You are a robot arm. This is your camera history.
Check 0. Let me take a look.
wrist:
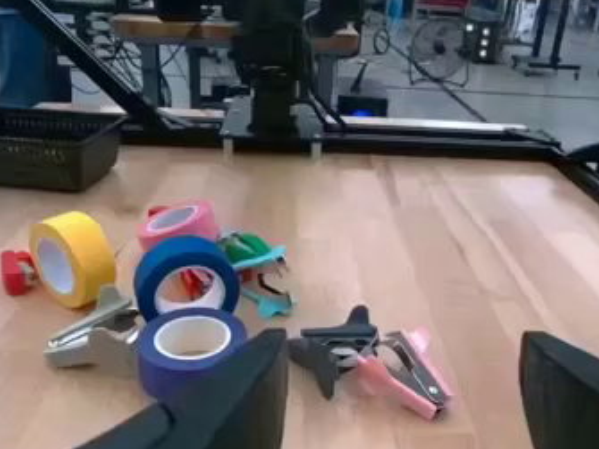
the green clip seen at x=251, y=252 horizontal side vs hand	Left.
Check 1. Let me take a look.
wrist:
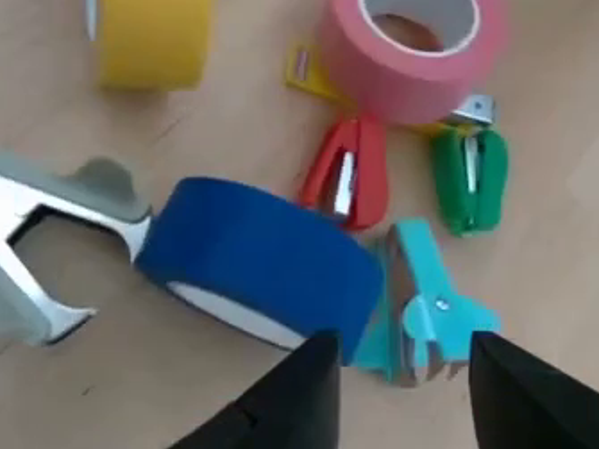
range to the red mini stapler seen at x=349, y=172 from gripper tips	99 mm.
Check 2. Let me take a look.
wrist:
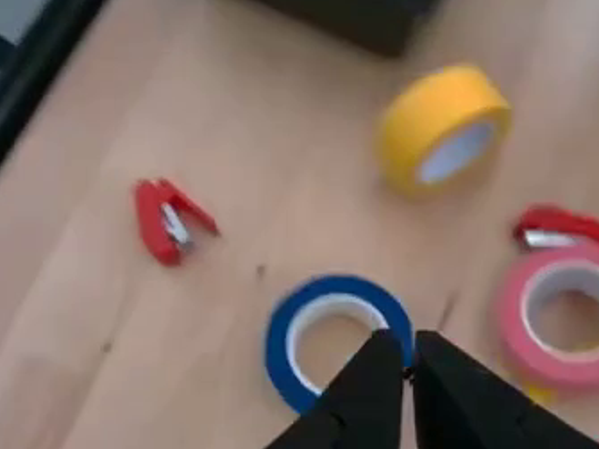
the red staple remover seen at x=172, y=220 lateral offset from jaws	Left by 95 mm.
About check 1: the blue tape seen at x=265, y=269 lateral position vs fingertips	Left by 31 mm.
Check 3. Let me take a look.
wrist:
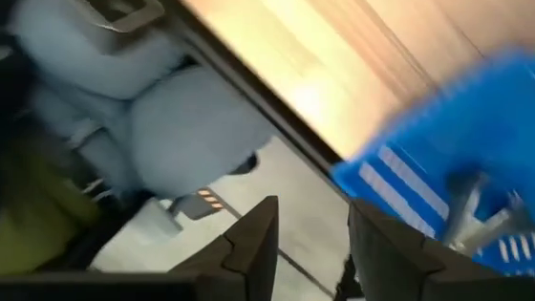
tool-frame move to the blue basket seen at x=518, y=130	Right by 126 mm; up by 8 mm; forward by 81 mm.
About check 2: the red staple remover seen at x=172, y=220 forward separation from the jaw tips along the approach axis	159 mm.
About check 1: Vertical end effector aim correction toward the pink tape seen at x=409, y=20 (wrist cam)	Up.
